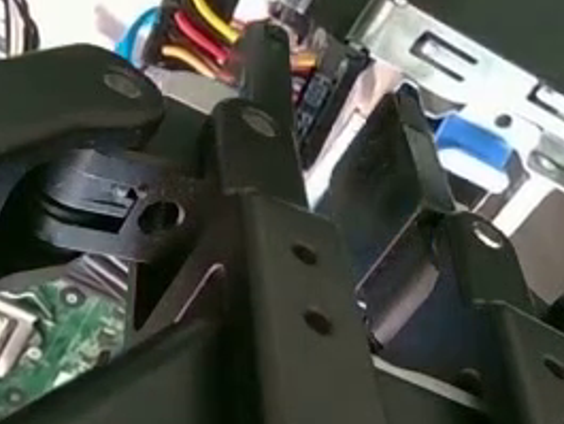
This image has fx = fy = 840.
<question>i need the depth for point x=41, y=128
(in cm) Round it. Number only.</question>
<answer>10</answer>
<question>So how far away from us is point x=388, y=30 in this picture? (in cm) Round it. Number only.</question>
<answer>15</answer>
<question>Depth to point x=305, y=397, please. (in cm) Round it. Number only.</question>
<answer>7</answer>
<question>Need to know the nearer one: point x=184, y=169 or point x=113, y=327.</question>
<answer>point x=184, y=169</answer>
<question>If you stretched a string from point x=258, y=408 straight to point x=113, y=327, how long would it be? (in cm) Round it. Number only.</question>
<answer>33</answer>
